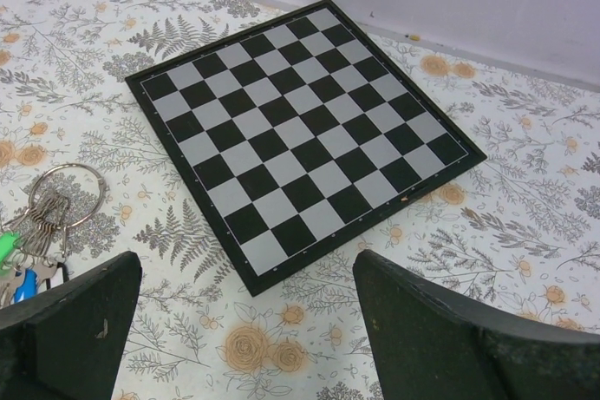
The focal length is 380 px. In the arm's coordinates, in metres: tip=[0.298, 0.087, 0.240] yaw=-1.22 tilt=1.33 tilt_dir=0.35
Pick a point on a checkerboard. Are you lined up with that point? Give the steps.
Checkerboard: at (308, 138)
Going straight down, the gripper lands at: (247, 339)
Offset right in the picture ≈ 0.070 m
Offset up in the picture ≈ 0.219 m
Picture right, in the arm's axes = (cos(yaw), sin(yaw)) = (cos(-1.22), sin(-1.22)) = (0.344, -0.939)
Picture up, in the arm's axes = (-sin(yaw), cos(yaw)) = (0.939, 0.344)
Move = offset right × picture right + offset up × picture up = 0.070 × (0.344, -0.939) + 0.219 × (0.939, 0.344) = (0.230, 0.010) m
Target = tip + move = (0.298, 0.087) + (0.230, 0.010) = (0.528, 0.097) m
Length of the move = √(0.230² + 0.010²) = 0.230 m
Lined up (within 0.02 m)? 0.230 ≥ 0.02, so no
